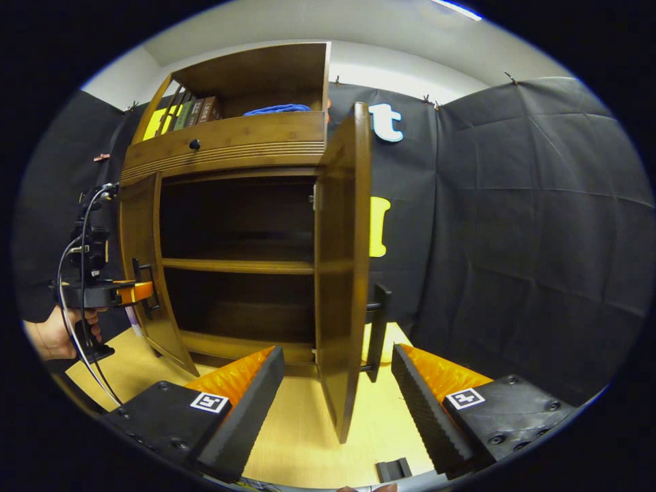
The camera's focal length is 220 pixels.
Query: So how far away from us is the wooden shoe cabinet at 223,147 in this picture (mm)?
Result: 388
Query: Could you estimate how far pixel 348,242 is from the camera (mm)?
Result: 170
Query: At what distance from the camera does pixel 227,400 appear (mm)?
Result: 63
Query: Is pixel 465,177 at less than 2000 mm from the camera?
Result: Yes
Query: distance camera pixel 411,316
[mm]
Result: 1195
